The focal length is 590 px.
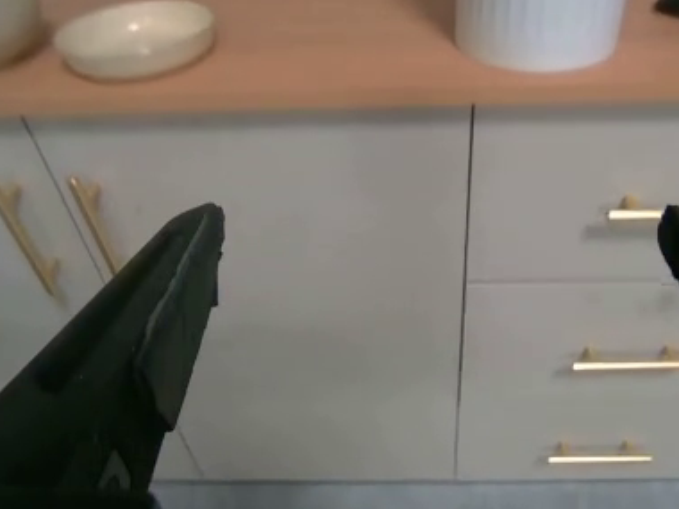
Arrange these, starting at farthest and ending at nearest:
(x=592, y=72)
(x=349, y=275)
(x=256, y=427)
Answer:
(x=256, y=427) > (x=349, y=275) > (x=592, y=72)

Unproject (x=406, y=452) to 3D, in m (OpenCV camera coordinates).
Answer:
(0.095, 0.275, 0.811)

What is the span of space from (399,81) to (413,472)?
610 millimetres

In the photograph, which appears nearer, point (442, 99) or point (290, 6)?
point (442, 99)

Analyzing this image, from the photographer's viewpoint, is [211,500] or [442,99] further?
[211,500]

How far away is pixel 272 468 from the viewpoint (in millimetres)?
881

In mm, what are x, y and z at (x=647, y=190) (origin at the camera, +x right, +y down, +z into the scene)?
(273, -57, 489)

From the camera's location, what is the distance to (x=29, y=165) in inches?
20.83

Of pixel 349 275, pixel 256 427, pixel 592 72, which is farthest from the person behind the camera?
pixel 256 427

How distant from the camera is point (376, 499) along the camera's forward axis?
959mm

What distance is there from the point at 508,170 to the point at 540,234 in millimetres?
83

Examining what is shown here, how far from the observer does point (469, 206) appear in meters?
0.515

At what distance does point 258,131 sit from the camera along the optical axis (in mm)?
482

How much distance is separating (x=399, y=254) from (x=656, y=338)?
315 millimetres

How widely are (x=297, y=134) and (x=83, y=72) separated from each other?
17.4 cm

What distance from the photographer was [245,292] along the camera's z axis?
61.8 centimetres

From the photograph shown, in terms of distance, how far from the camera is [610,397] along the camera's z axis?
0.699 m

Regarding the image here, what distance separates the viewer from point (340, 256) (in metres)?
0.569

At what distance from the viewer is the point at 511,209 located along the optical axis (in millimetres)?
514

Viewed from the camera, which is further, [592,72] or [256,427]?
[256,427]

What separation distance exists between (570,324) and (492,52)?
31.7cm

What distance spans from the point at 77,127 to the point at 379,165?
24.8 cm

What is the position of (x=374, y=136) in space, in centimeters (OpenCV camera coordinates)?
(3.0, -9.6, 47.4)
